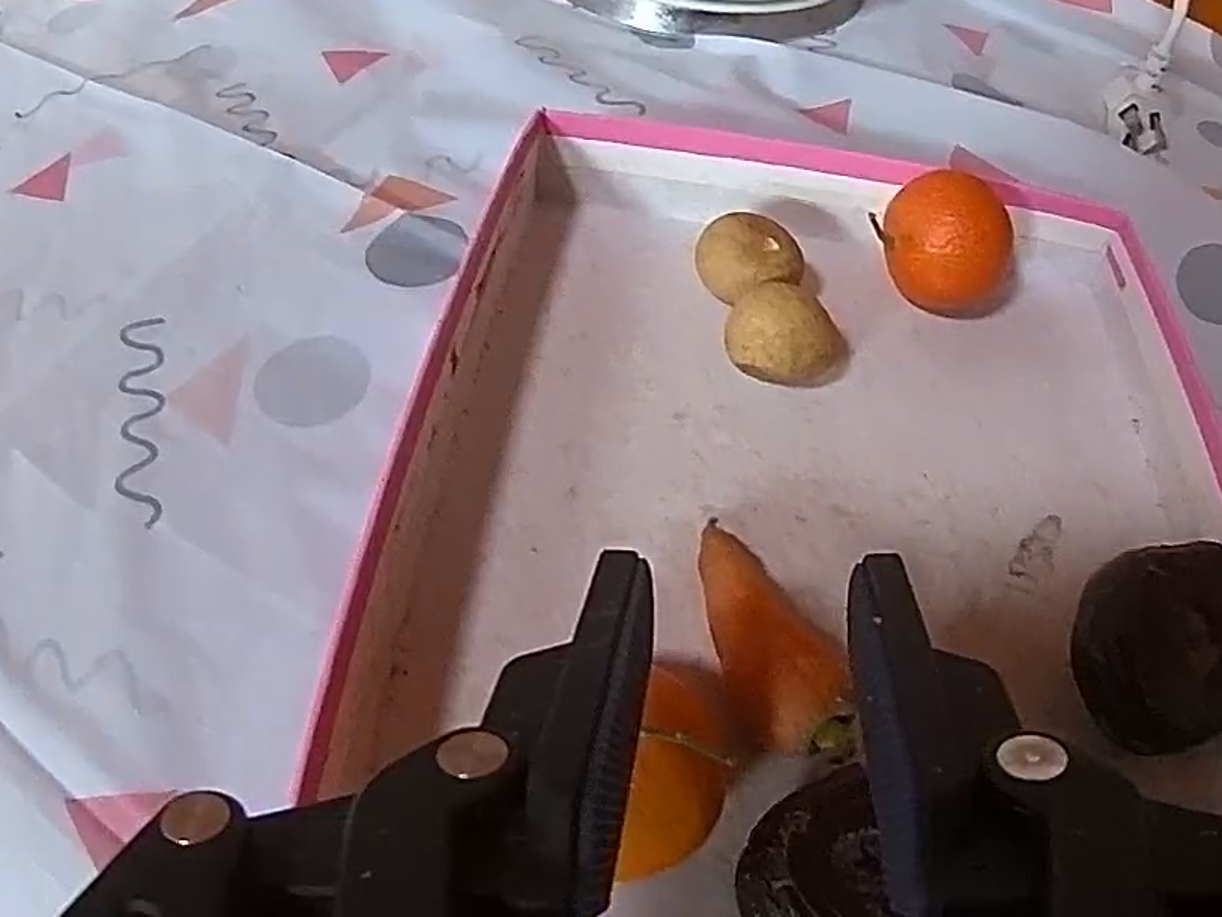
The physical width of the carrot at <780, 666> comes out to 1.9 cm.
